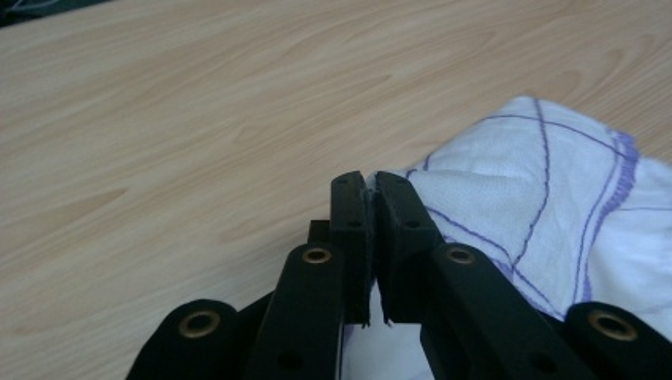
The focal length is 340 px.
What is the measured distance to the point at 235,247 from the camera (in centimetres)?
16.5

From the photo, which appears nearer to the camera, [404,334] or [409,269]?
[409,269]

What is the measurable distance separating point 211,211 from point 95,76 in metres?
0.14

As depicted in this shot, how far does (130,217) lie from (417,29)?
0.23 m

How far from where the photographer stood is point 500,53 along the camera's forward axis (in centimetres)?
24.6

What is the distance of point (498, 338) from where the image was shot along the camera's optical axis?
52 millimetres

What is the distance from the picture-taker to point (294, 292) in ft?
0.21

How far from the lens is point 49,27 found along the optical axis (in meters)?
0.26

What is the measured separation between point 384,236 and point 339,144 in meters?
0.12

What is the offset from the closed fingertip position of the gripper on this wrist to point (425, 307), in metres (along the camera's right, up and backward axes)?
(0.010, -0.021, 0.034)

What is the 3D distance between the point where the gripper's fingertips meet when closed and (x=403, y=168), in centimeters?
8.5

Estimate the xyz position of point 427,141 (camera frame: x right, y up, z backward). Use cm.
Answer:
(5.4, 2.8, -20.1)

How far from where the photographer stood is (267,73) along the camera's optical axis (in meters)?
0.23

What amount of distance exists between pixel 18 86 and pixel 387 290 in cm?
27.8

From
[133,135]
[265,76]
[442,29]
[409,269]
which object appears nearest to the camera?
[409,269]

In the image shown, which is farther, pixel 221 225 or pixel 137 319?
pixel 221 225

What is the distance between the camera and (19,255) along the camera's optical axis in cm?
16.2

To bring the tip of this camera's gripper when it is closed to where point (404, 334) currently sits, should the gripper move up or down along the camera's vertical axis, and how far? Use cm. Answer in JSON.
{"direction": "down", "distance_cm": 5.5}

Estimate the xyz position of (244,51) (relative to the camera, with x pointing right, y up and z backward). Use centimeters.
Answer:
(-6.4, 9.9, -24.6)

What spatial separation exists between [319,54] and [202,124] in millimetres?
97

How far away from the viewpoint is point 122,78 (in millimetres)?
230

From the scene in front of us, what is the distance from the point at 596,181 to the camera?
0.18m

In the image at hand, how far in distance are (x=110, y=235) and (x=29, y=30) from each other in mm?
206

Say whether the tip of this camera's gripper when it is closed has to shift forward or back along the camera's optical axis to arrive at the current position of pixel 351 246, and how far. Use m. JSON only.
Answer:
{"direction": "back", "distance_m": 0.030}

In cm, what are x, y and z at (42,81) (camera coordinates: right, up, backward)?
(-19.6, 7.2, -22.8)

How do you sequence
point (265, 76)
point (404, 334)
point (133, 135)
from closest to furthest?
point (404, 334)
point (133, 135)
point (265, 76)

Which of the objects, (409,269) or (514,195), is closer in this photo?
(409,269)
